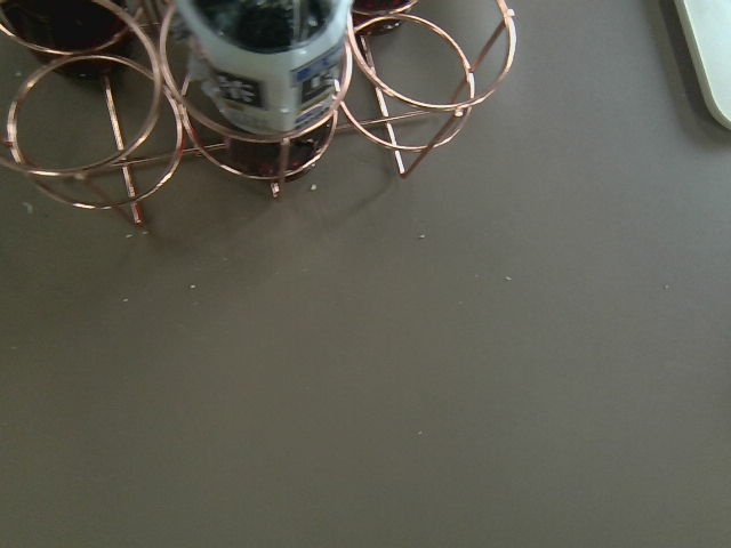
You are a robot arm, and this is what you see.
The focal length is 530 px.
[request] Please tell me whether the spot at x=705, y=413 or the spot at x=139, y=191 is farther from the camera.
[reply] spot at x=705, y=413
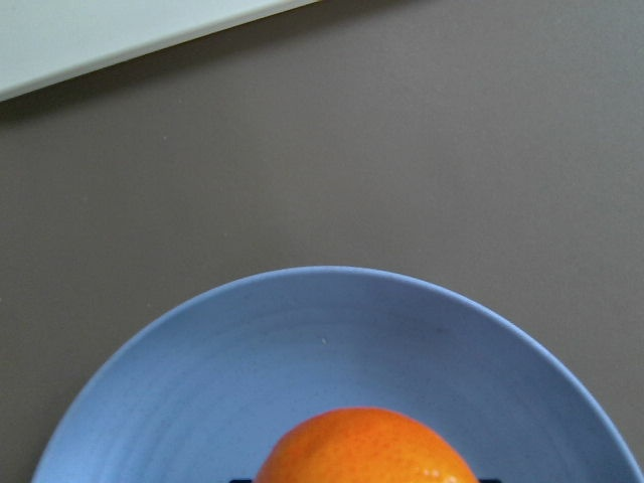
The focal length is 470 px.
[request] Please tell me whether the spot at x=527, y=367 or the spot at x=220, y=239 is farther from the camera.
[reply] spot at x=220, y=239
